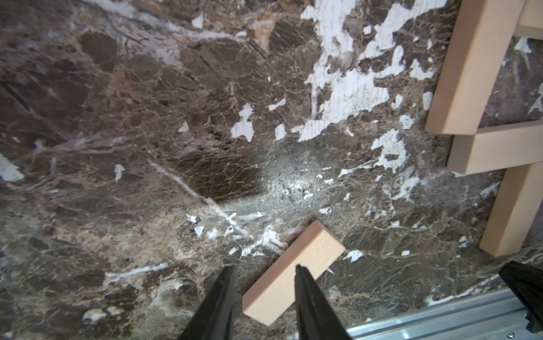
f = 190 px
Prompt: Say how far the tool tip is from the block near (315, 249). Round it. Tell me briefly.
Response: Roughly 2 inches.

